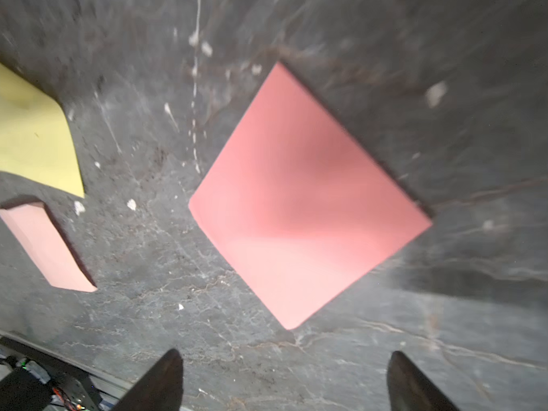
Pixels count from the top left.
More than 45 millimetres wide: is that true of the pink page at x=305, y=200?
a. Yes
b. No
a. Yes
